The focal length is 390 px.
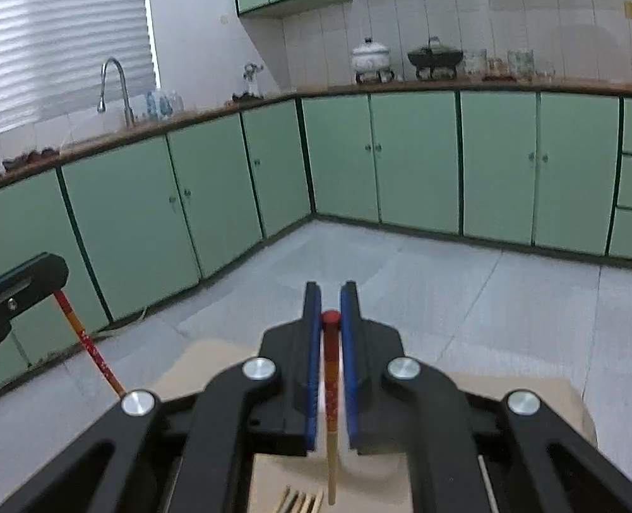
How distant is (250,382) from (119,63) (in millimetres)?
1993

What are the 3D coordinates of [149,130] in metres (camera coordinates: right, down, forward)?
(-0.692, -0.497, 1.427)

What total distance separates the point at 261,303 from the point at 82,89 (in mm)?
1411

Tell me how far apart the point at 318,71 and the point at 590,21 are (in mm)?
1831

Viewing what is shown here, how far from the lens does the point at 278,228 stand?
2.16 metres

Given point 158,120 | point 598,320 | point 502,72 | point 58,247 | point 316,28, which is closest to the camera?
point 598,320

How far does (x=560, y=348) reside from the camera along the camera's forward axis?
108.6 cm

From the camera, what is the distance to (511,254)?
5.471ft

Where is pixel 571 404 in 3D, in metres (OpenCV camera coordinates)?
(0.315, 0.201, 0.386)

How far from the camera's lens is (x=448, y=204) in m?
1.79

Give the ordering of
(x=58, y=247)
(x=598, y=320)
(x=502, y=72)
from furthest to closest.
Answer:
(x=502, y=72)
(x=58, y=247)
(x=598, y=320)

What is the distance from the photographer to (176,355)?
138.3cm

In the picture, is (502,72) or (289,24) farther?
(289,24)

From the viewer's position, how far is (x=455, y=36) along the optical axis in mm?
1814

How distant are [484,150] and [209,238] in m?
1.32

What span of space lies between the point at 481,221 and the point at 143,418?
72.82 inches

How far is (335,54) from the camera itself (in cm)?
235.4

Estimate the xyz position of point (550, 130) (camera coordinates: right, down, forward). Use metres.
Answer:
(0.959, -0.485, 1.307)

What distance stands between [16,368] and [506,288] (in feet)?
6.66

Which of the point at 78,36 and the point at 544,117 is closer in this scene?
the point at 544,117

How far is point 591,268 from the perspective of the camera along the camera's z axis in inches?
55.34

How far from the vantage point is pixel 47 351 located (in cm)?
128.4

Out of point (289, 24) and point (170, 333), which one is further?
point (289, 24)
